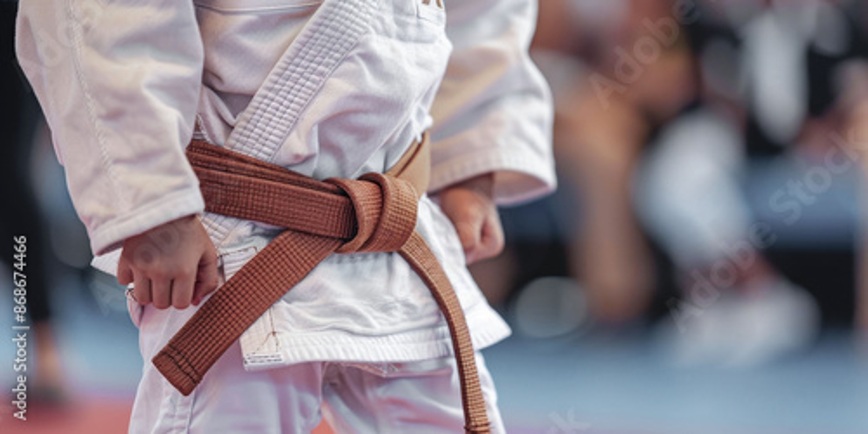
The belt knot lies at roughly 109 cm from the camera.
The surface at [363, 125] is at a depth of 109 cm.
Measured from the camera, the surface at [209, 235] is 105 cm away.
